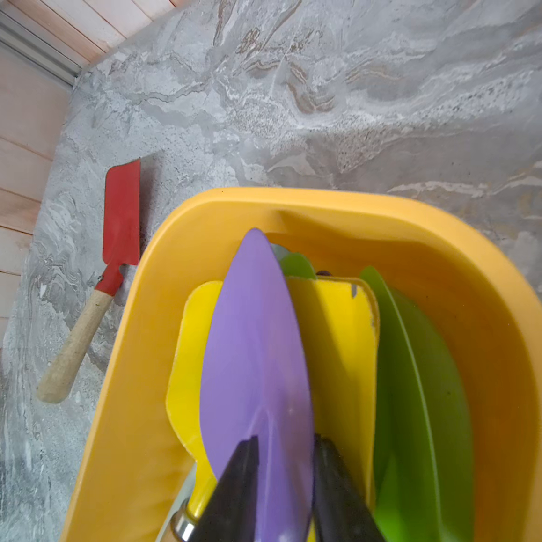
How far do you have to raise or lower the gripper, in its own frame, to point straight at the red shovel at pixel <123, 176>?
Up: 1.4 in.

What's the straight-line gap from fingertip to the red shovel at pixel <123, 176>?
Approximately 11.3 in.

